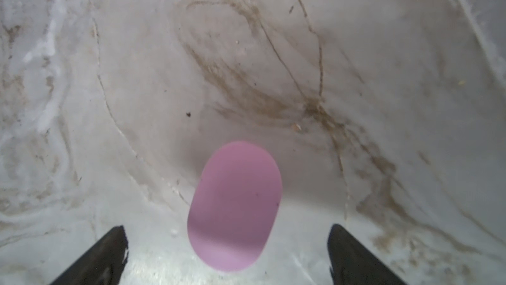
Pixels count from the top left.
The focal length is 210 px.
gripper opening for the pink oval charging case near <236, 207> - 0.040 metres.
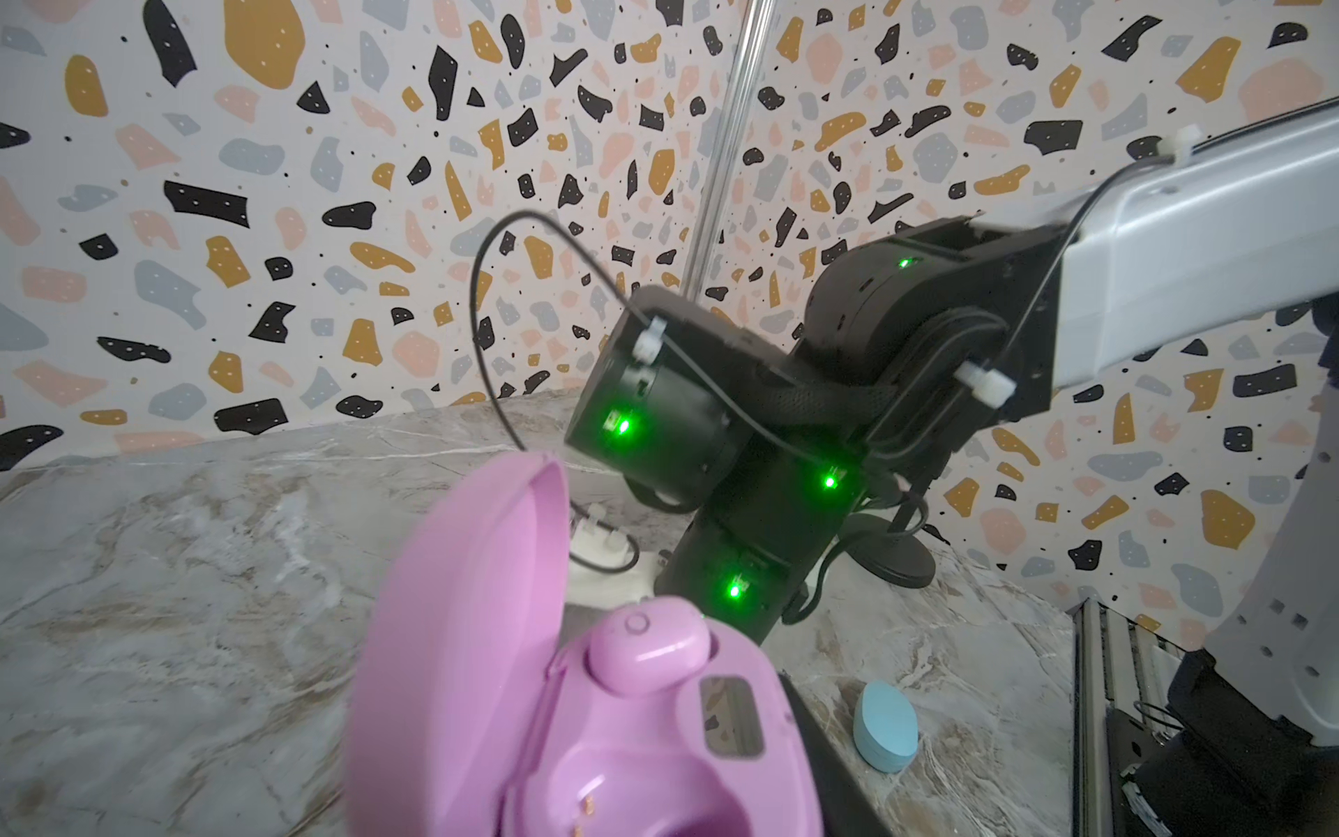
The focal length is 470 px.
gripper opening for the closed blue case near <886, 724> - 0.050 metres.
